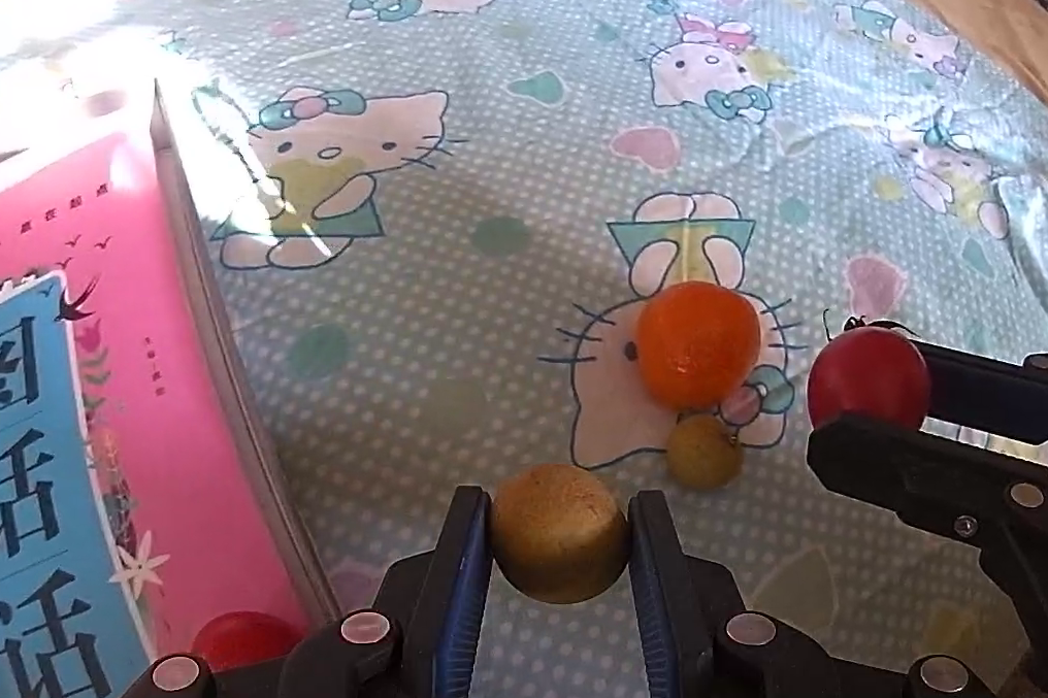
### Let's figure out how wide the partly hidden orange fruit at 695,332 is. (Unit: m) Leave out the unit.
0.040

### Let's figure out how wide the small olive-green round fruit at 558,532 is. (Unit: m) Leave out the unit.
0.024

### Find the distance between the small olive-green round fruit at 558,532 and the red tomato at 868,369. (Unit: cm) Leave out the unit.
7.5

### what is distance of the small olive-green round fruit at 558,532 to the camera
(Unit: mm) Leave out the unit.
106

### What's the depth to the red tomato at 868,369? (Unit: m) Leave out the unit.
0.127

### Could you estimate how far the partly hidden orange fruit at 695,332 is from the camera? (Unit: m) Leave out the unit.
0.192

